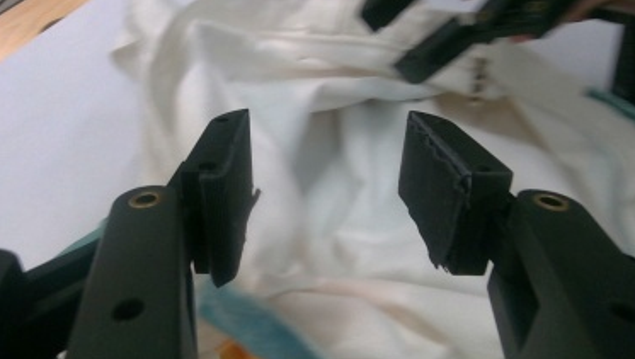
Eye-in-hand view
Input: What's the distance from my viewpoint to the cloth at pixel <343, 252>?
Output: It's about 23 cm away.
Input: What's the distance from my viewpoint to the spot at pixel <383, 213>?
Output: It's about 26 cm away.
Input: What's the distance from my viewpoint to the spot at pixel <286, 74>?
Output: It's about 27 cm away.
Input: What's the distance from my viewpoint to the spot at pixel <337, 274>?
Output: It's about 22 cm away.
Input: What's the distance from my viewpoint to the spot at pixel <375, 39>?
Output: It's about 26 cm away.
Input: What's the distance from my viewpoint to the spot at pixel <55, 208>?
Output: It's about 25 cm away.
